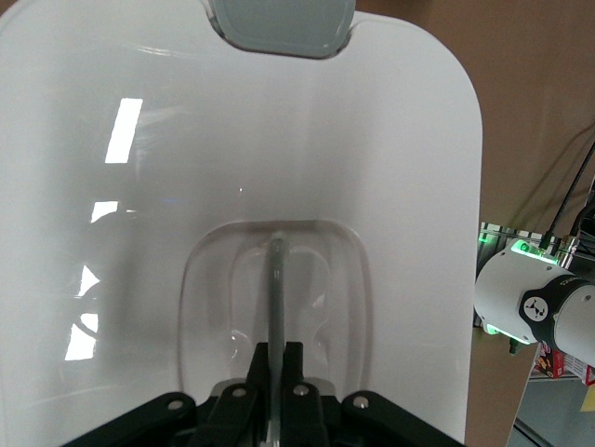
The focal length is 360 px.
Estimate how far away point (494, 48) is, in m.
0.533
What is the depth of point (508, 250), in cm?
63.5
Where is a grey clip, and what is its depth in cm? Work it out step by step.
Location: (284, 23)
Opposite edges: (215, 29), (350, 29)
Apparent size = 350 - 215 = 135 px
True size ≈ 7.2 cm
Depth = focal length · true size / apparent size = 360 · 7.2 / 135 = 19.2 cm
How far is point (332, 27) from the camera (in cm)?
19.5
